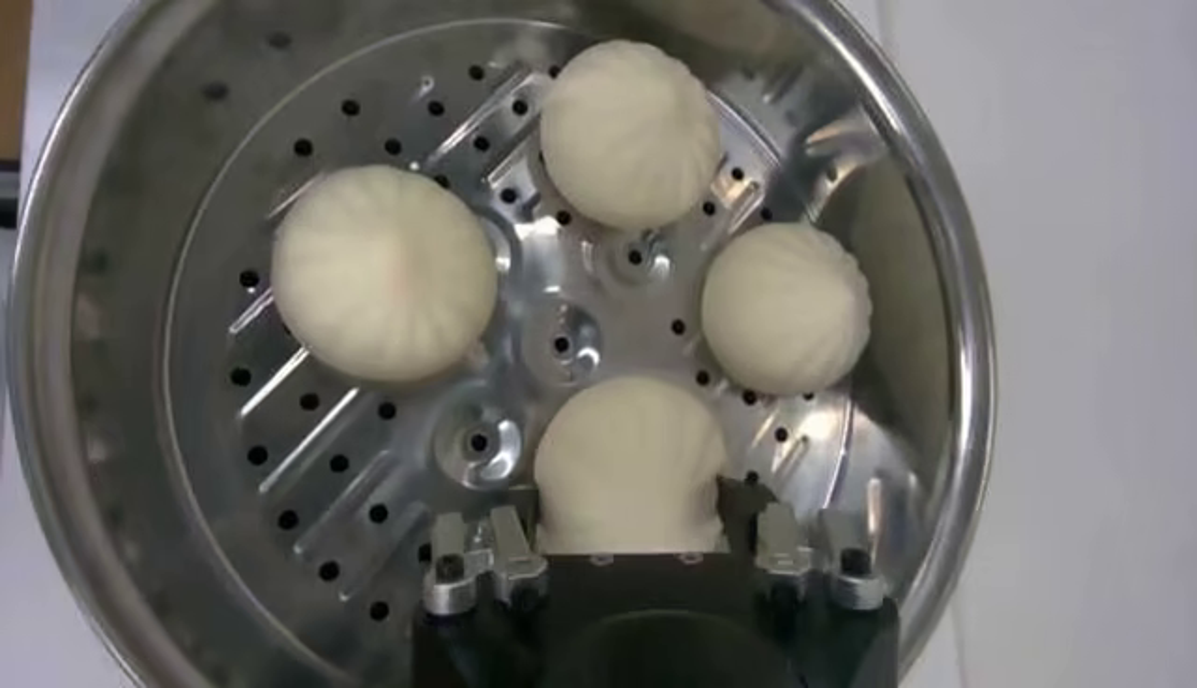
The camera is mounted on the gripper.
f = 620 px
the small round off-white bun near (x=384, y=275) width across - 7.2cm
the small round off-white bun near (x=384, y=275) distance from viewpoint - 19.2cm
